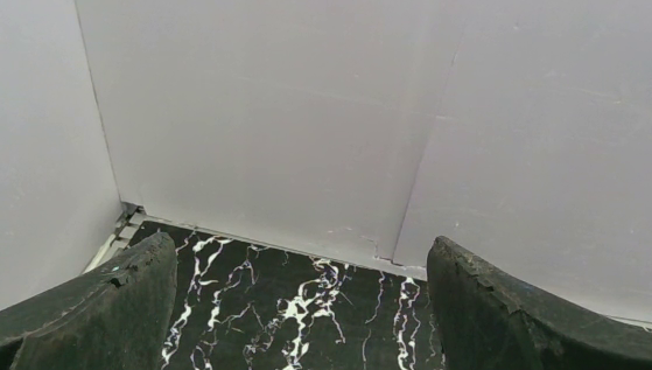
> Could you estimate how far the spot at (512, 46) is from the camera in centimeters? Digits only.
48.1
> Any idea how far the spot at (512, 46) is from the spot at (14, 58) in centimeters? Digits only.
47.5
> 70 centimeters: is the spot at (647, 81) farther than that from the camera? Return a boolean.
False
> The spot at (14, 58) and the spot at (89, 141): which one is nearer to the camera?
spot at (14, 58)
